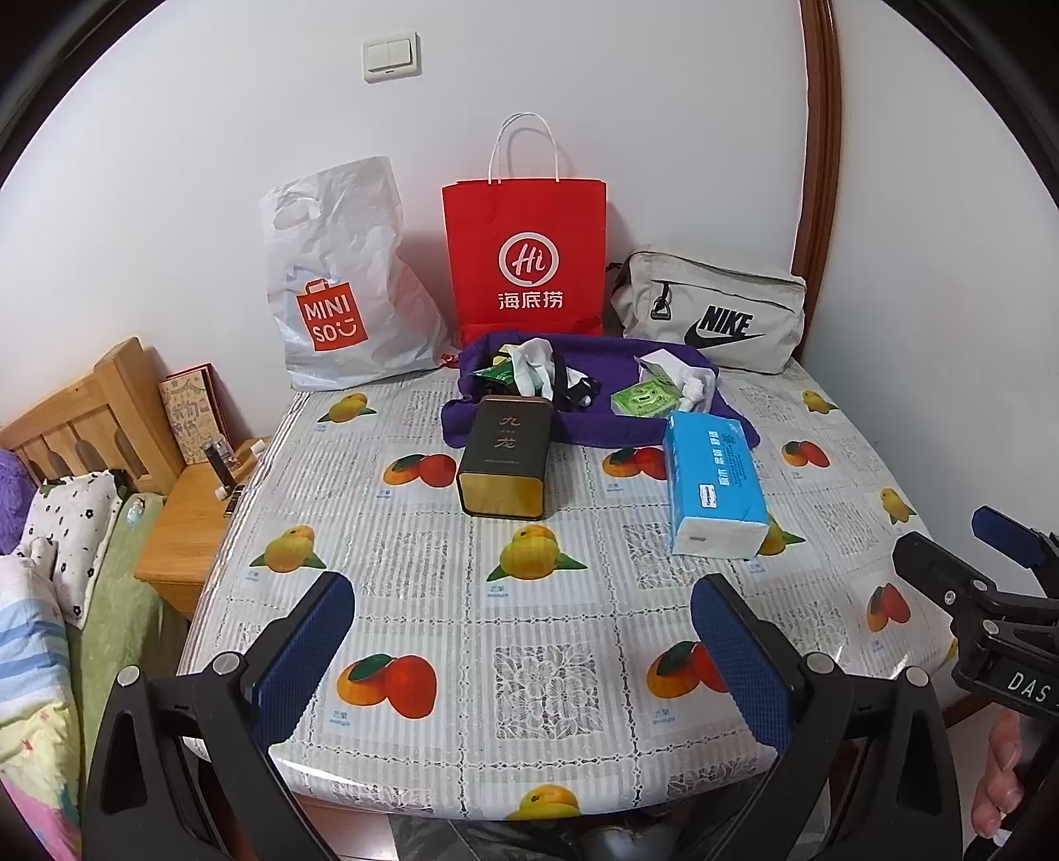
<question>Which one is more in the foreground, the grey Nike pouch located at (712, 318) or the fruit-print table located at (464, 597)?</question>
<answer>fruit-print table</answer>
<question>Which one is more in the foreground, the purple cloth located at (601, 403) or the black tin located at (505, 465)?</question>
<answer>black tin</answer>
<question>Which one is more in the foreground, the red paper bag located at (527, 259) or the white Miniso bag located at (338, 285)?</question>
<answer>white Miniso bag</answer>
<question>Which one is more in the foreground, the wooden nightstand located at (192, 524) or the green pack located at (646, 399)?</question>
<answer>green pack</answer>
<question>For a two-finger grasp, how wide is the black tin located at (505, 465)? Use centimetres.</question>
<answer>7.6</answer>
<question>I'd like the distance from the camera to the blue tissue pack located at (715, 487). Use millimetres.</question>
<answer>338</answer>
